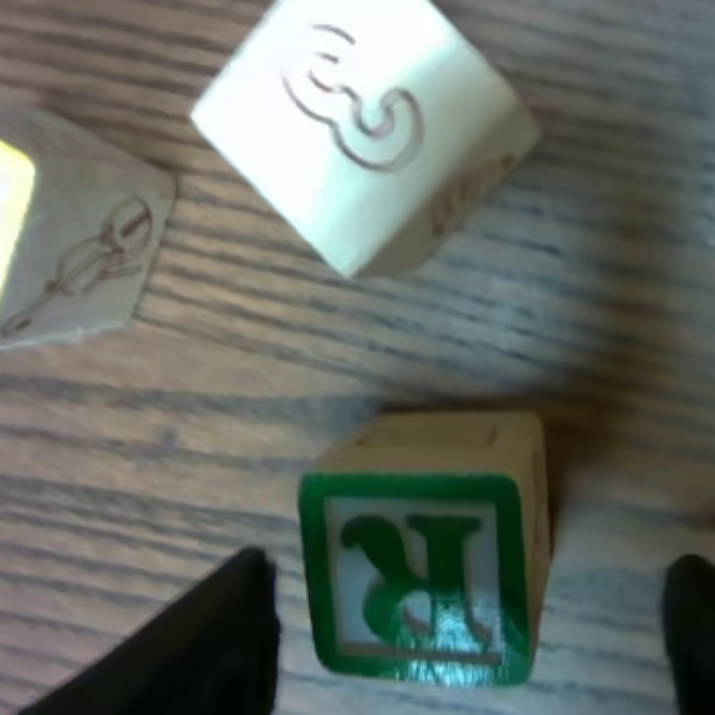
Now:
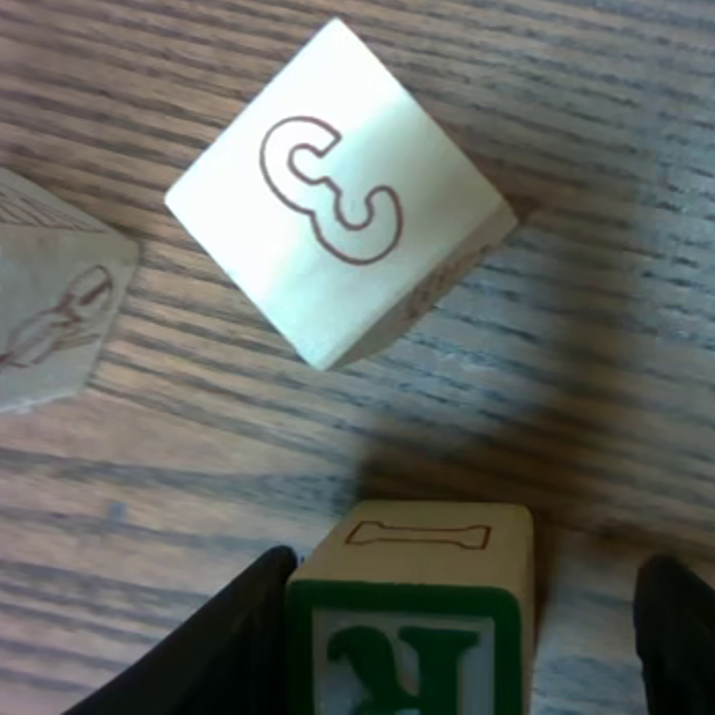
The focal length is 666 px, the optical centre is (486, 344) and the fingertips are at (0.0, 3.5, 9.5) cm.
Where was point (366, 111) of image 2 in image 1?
[377, 14]
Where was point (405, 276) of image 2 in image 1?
[425, 181]
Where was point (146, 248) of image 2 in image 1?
[181, 181]
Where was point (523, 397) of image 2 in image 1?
[551, 312]
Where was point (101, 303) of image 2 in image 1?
[141, 235]
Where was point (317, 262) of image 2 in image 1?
[341, 171]
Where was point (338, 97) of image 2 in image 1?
[350, 2]
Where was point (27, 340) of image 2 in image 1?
[74, 268]
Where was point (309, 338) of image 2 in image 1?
[335, 246]
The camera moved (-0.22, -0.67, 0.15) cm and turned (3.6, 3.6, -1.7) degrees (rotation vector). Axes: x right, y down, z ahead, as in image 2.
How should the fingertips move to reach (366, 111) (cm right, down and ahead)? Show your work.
Match in image 1: (377, 14)
Lens distortion: small
Corrected for the turn = (377, 14) rotated by (-3.6, -3.6, 1.7) degrees = (346, 58)
Disparity in y = 58 - 111 = -53 px
Pixels from centre = 58 - 344 = -286 px
Depth = (focal length * move down - pixels from centre * move ahead) / disparity = (666 * (-0.67) - (-286) * 0.15) / (-53) = (-446.22 - (-42.9)) / (-53) = -403.32 / (-53) = 7.6 cm
Right of the camera = (x - centre x) * depth / focal length = (366 - 486) * 7.6 / 666 = -1.4 cm
Down from the camera = (y - centre y) * depth / focal length = (111 - 344) * 7.6 / 666 = -2.7 cm
Offset = (right, down, depth) - fingertips = (-1.4, -2.7, 7.6) - (0.0, 3.5, 9.5) = (-1.4, -6.2, -1.9) cm
Is that point where the fingertips would close? no
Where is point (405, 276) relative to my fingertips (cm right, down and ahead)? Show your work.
Match in image 1: (425, 181)
Lens distortion: small
Corrected for the turn = (425, 181) rotated by (-3.6, -3.6, 1.7) degrees = (388, 221)
Disparity in y = 221 - 276 = -55 px
Pixels from centre = 221 - 344 = -123 px
Depth = (focal length * move down - pixels from centre * move ahead) / disparity = (666 * (-0.67) - (-123) * 0.15) / (-55) = (-446.22 - (-18.45)) / (-55) = -427.77 / (-55) = 7.8 cm
Right of the camera = (x - centre x) * depth / focal length = (405 - 486) * 7.8 / 666 = -0.9 cm
Down from the camera = (y - centre y) * depth / focal length = (276 - 344) * 7.8 / 666 = -0.8 cm
Offset = (right, down, depth) - fingertips = (-0.9, -0.8, 7.8) - (0.0, 3.5, 9.5) = (-0.9, -4.3, -1.7) cm
Is that point where the fingertips would close? no
